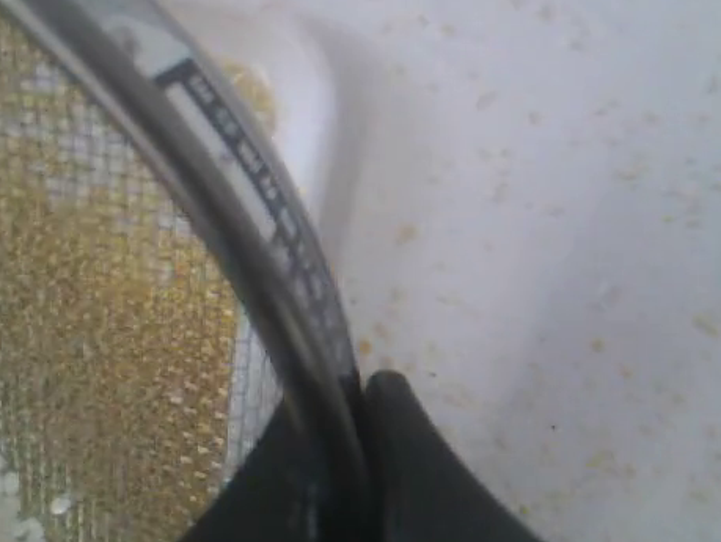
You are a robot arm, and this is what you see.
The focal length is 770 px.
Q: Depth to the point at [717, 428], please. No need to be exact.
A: 21 cm
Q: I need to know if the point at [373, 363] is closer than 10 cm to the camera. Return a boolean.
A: False
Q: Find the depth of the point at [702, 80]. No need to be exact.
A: 19 cm
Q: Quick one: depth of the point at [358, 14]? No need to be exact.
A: 19 cm
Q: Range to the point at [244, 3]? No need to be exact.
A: 18 cm
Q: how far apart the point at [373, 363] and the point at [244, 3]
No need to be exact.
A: 10 cm
